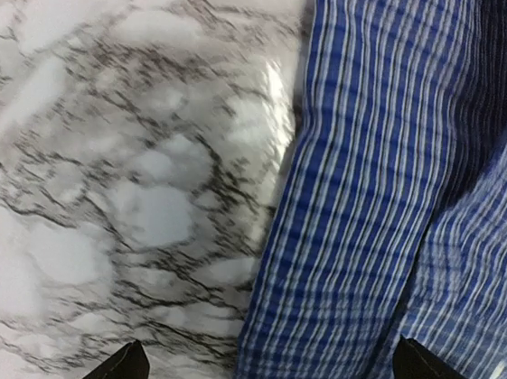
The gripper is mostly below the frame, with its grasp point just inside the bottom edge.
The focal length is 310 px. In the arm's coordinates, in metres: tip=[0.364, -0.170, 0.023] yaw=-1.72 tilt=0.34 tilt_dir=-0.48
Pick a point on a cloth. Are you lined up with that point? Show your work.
Cloth: at (411, 230)
Going straight down, the gripper lands at: (267, 349)
Error right in the image ~ 0.056 m
Error up in the image ~ 0.041 m
Image right, in the arm's axes = (cos(yaw), sin(yaw)) = (cos(-1.72), sin(-1.72)) = (-0.149, -0.989)
Image up, in the arm's axes = (-sin(yaw), cos(yaw)) = (0.989, -0.149)
Move = error right * image right + error up * image up = 0.056 * (-0.149, -0.989) + 0.041 * (0.989, -0.149) = (0.032, -0.061) m
Goal = tip + move = (0.364, -0.170) + (0.032, -0.061) = (0.396, -0.231) m
Distance to move = sqrt(0.032**2 + (-0.061)**2) = 0.069 m
Lined up (within 0.02 m)? 0.069 >= 0.02, so no
